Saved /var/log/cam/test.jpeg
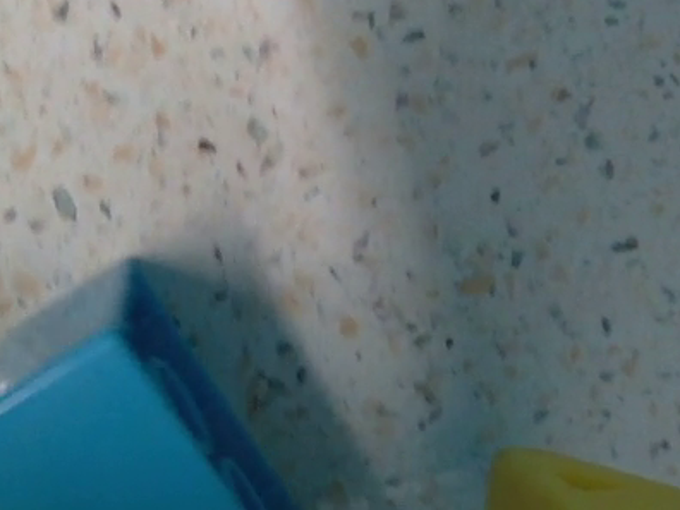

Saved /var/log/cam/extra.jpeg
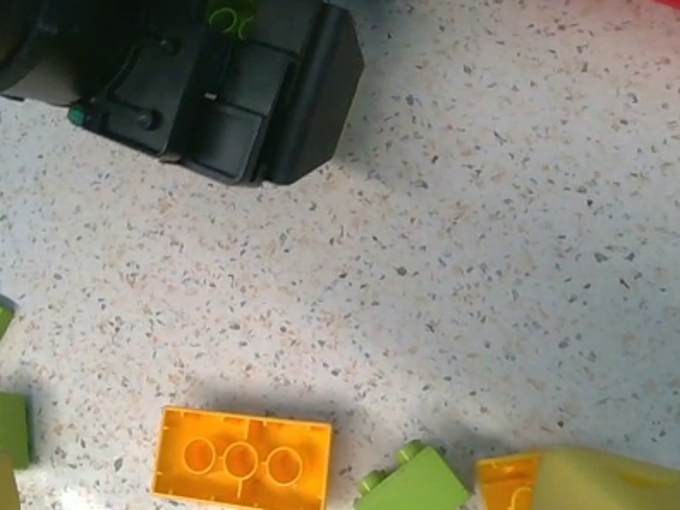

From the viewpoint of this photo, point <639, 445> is 23 centimetres away.
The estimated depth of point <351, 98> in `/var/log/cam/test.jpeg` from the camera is 9 centimetres.
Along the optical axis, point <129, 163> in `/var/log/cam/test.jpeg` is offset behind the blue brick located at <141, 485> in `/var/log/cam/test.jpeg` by 2 centimetres.
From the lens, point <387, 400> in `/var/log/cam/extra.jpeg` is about 25 centimetres away.
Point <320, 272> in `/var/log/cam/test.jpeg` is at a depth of 10 centimetres.
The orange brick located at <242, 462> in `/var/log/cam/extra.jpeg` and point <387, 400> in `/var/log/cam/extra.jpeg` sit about 6 centimetres from each other.
